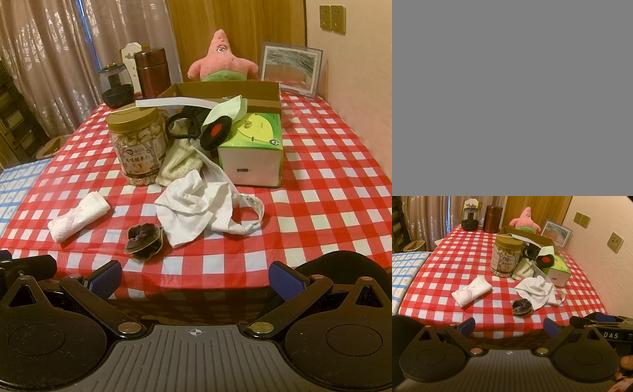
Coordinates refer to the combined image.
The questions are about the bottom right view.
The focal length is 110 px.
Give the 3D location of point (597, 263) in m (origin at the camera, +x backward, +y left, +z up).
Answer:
(-0.473, -0.499, 0.159)

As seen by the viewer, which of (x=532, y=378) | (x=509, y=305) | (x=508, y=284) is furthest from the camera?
(x=508, y=284)

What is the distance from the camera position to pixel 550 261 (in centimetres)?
37.8

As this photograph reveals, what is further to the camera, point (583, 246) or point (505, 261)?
point (583, 246)

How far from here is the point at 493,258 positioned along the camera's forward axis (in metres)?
0.381

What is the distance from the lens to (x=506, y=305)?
0.333m

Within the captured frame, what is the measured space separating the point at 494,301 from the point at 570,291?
323 mm

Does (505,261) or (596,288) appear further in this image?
(596,288)

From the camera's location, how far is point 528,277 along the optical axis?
1.300 ft

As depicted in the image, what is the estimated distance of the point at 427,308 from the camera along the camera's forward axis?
0.257 metres

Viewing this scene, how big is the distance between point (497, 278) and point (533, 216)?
690 millimetres

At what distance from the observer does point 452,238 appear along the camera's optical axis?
55.2 centimetres

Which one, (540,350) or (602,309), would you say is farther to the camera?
(602,309)

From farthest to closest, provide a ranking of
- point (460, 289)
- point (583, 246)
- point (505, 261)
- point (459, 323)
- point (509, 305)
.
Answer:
1. point (583, 246)
2. point (505, 261)
3. point (509, 305)
4. point (460, 289)
5. point (459, 323)

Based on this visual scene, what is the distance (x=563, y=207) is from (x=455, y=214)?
1493 mm

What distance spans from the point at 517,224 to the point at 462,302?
0.661 metres

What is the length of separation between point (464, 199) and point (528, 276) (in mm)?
1613

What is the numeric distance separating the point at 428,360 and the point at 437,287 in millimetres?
338

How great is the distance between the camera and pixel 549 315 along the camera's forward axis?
1.090ft

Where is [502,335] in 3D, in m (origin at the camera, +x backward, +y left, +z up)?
(-0.285, 0.020, -0.119)

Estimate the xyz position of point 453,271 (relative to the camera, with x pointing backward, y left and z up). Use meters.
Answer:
(-0.378, 0.209, 0.073)

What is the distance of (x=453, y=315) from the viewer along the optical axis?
0.882 ft

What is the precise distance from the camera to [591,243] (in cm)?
50.7
